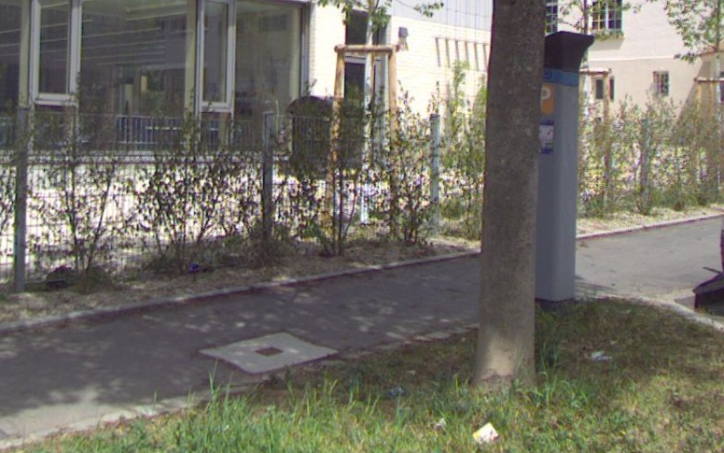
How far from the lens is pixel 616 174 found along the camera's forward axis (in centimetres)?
1243

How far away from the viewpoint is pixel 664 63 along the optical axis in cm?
3726

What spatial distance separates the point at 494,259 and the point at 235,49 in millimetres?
8740

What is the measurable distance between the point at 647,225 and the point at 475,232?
3083 millimetres

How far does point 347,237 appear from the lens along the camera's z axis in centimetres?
865

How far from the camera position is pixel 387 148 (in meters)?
8.49

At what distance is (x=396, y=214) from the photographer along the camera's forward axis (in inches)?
367

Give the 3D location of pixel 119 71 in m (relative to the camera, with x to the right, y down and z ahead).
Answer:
(-10.60, -6.48, 39.31)

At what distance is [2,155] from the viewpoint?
228 inches

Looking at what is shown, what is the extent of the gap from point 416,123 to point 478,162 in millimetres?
1145

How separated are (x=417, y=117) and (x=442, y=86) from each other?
1231 cm

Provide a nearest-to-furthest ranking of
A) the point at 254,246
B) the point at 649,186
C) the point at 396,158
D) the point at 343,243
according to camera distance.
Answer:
the point at 254,246
the point at 343,243
the point at 396,158
the point at 649,186

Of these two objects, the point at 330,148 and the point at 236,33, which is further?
the point at 236,33

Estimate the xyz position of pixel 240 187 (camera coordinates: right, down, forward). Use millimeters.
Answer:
(-999, -301, 7578)

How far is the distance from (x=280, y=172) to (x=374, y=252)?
3.73 feet

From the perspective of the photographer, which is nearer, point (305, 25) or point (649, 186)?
point (649, 186)

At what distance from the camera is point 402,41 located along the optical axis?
10.00 metres

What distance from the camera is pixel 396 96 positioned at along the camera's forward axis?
9438mm

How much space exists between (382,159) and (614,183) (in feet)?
15.2

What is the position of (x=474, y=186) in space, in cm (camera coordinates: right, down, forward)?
(117, -43, 1033)

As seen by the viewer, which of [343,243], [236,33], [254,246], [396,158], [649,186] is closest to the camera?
[254,246]

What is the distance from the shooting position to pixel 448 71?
20983mm

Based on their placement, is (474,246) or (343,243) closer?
(343,243)
